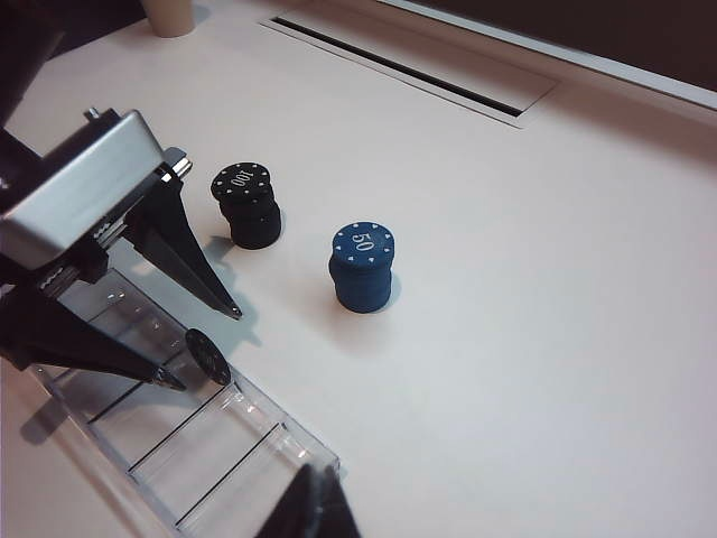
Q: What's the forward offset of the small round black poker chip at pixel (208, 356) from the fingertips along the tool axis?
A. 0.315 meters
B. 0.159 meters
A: B
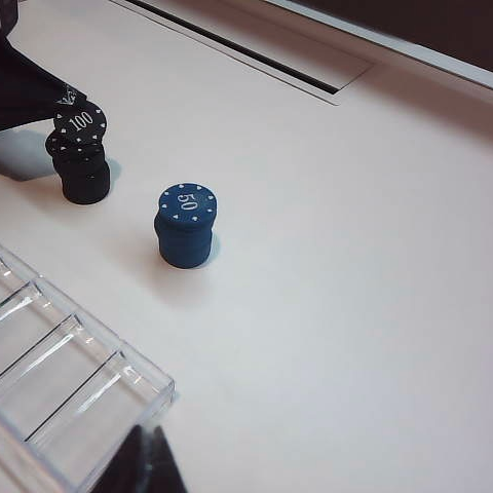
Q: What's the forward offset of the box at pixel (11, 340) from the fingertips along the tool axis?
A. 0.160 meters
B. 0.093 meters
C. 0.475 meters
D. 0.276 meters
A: A
